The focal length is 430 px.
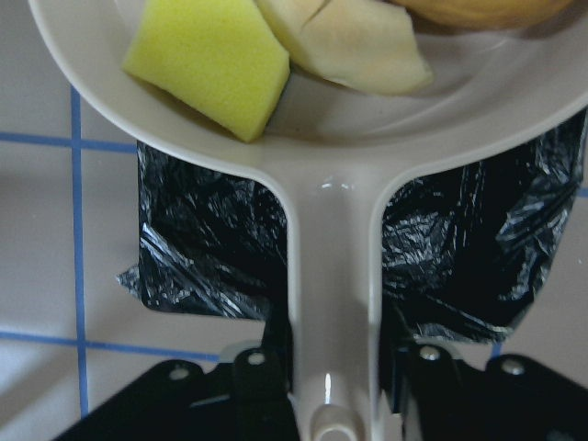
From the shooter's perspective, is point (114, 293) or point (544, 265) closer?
point (544, 265)

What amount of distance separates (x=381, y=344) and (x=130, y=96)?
0.412 ft

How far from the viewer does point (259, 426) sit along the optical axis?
0.281ft

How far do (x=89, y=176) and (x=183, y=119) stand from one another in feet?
1.090

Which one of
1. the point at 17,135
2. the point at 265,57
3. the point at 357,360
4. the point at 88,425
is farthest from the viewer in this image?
the point at 17,135

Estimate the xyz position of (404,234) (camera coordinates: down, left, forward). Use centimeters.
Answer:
(1.2, -8.2, 34.0)

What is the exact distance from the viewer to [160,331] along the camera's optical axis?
1.602 ft

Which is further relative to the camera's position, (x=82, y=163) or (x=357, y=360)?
(x=82, y=163)

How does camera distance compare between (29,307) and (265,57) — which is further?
(29,307)

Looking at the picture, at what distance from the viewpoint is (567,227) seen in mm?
441

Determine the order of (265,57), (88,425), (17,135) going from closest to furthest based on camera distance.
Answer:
1. (88,425)
2. (265,57)
3. (17,135)

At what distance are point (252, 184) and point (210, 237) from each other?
0.180 ft

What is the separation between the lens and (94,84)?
0.486 feet

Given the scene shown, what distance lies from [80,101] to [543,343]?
0.555 m

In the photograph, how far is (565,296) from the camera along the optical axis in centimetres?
45.7

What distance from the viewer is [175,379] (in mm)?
100

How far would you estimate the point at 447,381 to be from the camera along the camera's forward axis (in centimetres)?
10.0

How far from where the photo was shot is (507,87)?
0.550 ft

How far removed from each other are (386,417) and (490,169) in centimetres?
24.1

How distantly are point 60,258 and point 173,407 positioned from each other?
45.0 cm

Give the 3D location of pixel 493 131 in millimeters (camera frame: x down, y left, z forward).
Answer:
(-30, -66, 147)

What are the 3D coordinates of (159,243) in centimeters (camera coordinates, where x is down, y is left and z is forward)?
(2.0, 11.5, 34.7)

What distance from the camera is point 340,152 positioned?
0.158 meters
